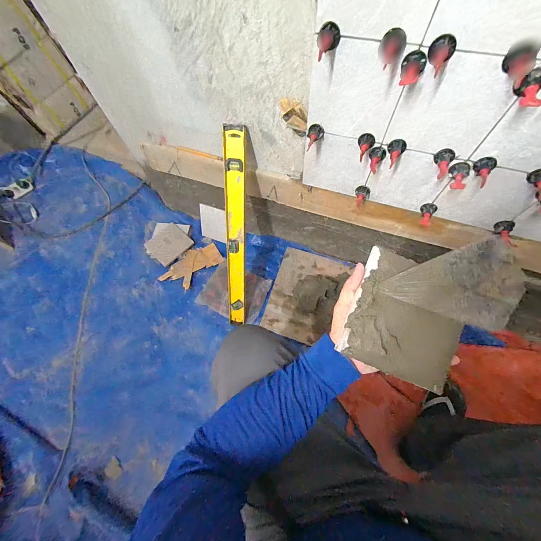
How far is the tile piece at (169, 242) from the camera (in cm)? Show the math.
Edges: (185, 224), (151, 258)
True size ~ 19.3 cm
Size in pixels = sqrt((185 - 151)**2 + (258 - 224)**2) = 48 px
Focal length ~ 240 px
Depth = focal length * true size / size in pixels = 240 * 19.3 / 48 = 96.5 cm
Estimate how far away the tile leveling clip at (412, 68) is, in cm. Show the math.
Edges: (412, 50), (412, 84)
True size ~ 4.7 cm
Size in pixels = 84 - 50 = 34 px
Depth = focal length * true size / size in pixels = 240 * 4.7 / 34 = 33.2 cm
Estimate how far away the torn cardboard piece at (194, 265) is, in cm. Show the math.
Edges: (164, 280), (211, 242)
True size ~ 23.9 cm
Size in pixels = sqrt((211 - 164)**2 + (280 - 242)**2) = 60 px
Depth = focal length * true size / size in pixels = 240 * 23.9 / 60 = 95.6 cm
